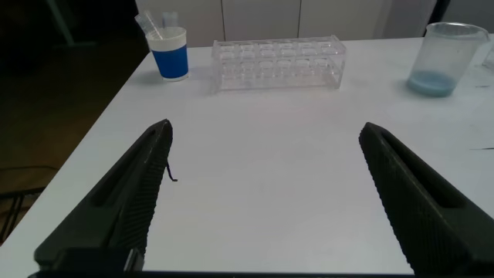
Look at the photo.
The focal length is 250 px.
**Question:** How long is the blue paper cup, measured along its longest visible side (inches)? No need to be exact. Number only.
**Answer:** 4

